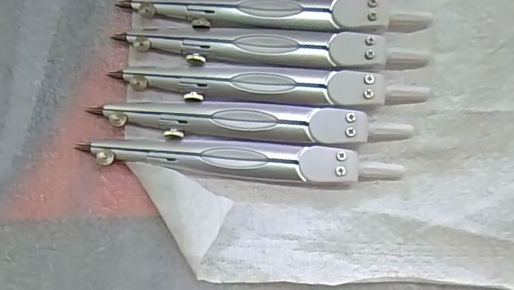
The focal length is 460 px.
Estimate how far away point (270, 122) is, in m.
0.182
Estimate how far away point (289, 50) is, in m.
0.188
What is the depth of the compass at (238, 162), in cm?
18.4
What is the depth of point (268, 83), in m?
0.185
